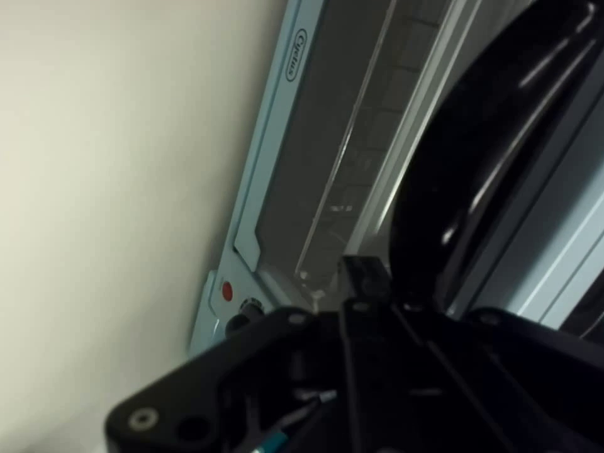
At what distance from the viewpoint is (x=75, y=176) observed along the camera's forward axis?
0.256 metres

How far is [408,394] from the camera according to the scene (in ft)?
0.291

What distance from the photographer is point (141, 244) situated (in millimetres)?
307

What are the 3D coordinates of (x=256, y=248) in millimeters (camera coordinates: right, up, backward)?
(-28, -14, -283)

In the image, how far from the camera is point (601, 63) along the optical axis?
0.124 metres

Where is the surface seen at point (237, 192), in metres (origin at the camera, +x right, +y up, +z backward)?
(-0.046, 0.025, -0.328)

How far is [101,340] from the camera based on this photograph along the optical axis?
335mm

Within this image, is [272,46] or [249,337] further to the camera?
[272,46]

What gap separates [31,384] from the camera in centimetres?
32.1

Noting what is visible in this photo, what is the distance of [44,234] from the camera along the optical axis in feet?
0.869

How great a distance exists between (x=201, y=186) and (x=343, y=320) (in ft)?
0.685

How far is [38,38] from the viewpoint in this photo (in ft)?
0.689

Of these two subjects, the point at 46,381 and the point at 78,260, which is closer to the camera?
the point at 78,260

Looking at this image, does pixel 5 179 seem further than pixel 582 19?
Yes

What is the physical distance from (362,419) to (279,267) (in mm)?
195

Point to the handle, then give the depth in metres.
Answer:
(472, 138), 0.131 metres

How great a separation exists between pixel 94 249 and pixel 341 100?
181 millimetres
